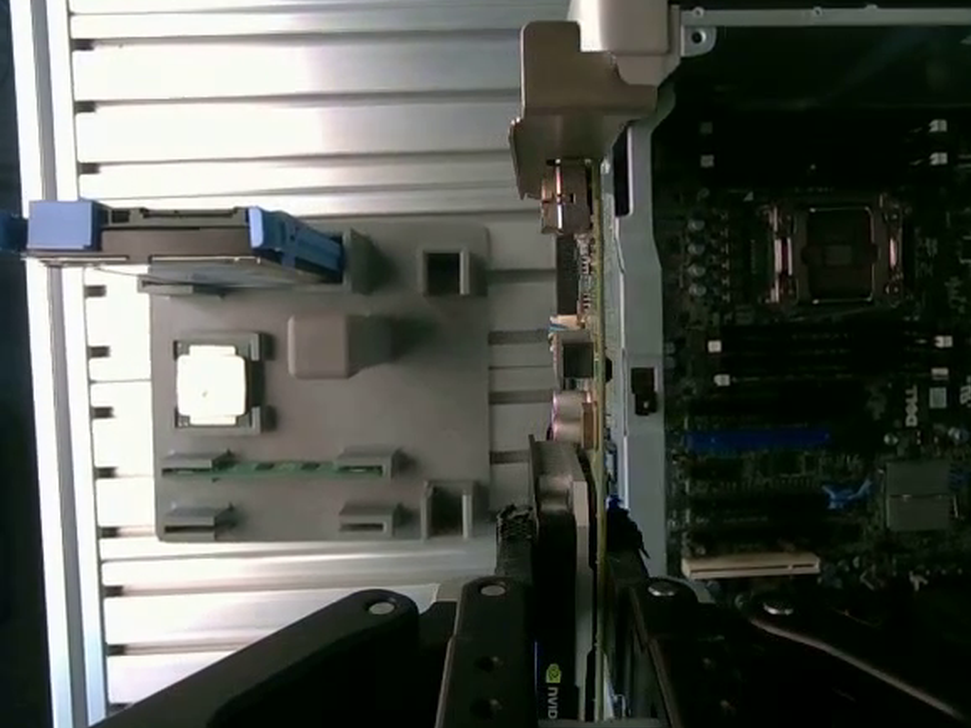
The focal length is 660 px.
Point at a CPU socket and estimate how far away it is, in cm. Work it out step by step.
Location: (835, 242)
Edge pixels: (773, 251), (902, 248)
Size in pixels = sqrt((902 - 773)^2 + (251 - 248)^2) = 129 px
Actual size: about 8.5 cm
Distance = focal length * actual size / size in pixels = 660 * 8.5 / 129 = 43.5 cm
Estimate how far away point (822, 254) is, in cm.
42.0
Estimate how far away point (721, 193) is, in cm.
41.9
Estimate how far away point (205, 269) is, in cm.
30.8
